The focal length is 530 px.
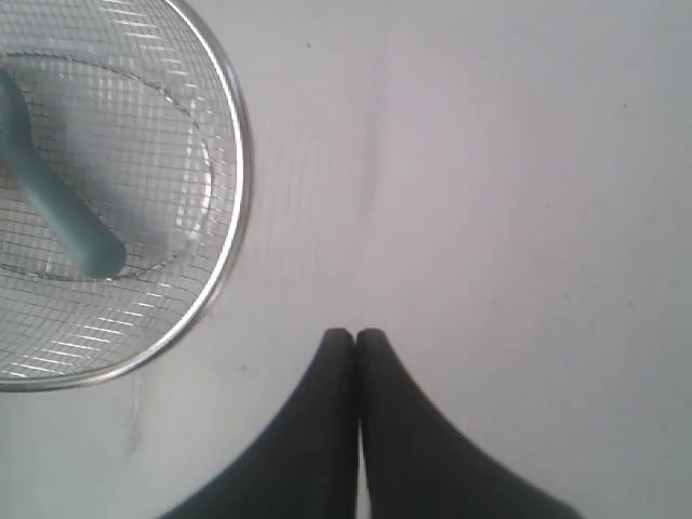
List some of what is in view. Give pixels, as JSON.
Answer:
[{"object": "basket", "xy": [233, 161]}]

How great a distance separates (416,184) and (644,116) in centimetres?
10.3

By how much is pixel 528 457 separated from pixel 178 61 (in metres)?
0.26

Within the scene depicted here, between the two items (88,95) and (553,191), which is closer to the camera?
(553,191)

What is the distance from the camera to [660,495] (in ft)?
0.79

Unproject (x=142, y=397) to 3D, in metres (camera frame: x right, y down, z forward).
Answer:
(-0.111, 0.088, 0.294)

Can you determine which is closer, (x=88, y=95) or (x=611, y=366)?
(x=611, y=366)

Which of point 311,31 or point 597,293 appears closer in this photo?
point 597,293

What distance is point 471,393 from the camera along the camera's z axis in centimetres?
25.7

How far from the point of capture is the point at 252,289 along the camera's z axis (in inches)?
10.99

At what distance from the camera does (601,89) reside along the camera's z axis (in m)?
0.24

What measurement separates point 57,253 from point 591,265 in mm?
277

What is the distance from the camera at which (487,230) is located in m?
0.25

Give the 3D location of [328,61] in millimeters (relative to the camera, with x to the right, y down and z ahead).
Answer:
(-8, -88, 267)

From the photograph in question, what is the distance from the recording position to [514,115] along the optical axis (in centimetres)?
24.9

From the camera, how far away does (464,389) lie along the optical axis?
0.26 m

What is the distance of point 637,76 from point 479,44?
7.0cm

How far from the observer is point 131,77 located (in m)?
0.29
